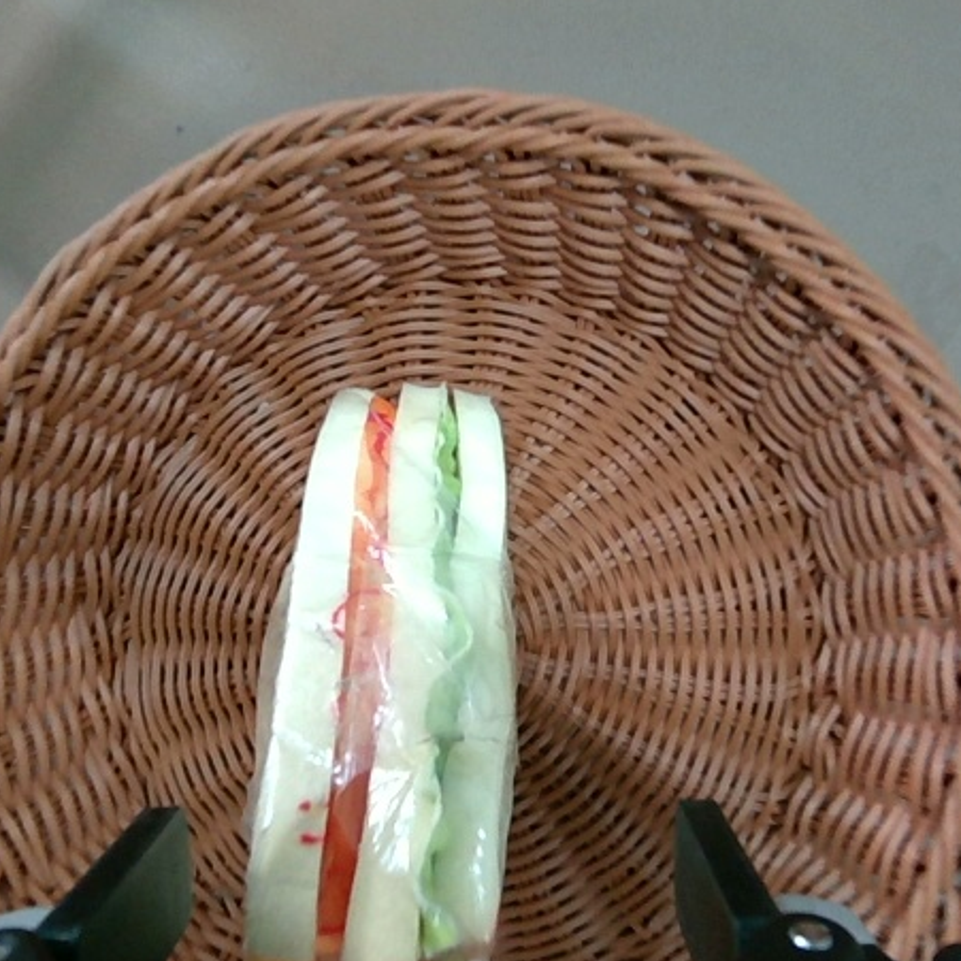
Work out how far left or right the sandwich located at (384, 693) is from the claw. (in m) It comes to 0.008m left.
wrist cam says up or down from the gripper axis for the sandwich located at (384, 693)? It has to go up to point at the sandwich located at (384, 693).
